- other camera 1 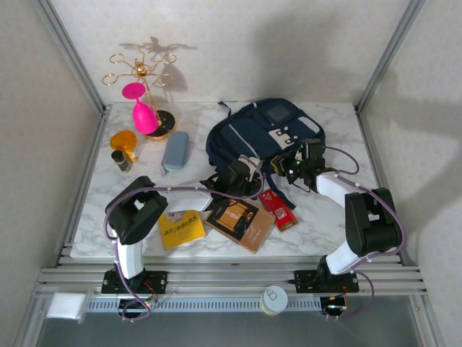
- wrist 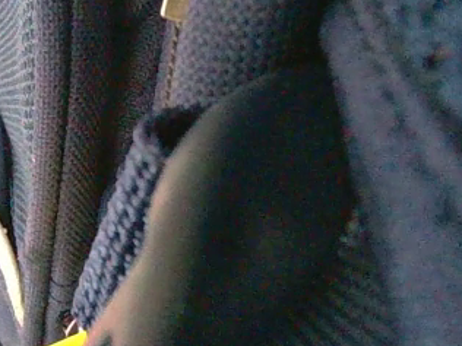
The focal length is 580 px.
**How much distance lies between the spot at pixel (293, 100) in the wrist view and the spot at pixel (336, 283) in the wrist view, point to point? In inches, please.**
About 1.0 in, straight-line.

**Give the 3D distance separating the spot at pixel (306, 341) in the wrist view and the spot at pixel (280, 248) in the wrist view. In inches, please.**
That's roughly 0.5 in.

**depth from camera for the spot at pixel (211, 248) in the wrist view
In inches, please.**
Its depth is about 2.7 in.

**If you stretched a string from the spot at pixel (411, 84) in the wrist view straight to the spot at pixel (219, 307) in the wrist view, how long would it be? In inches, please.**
Roughly 1.3 in.

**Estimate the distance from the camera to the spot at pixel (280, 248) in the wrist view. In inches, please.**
That's 2.9 in.

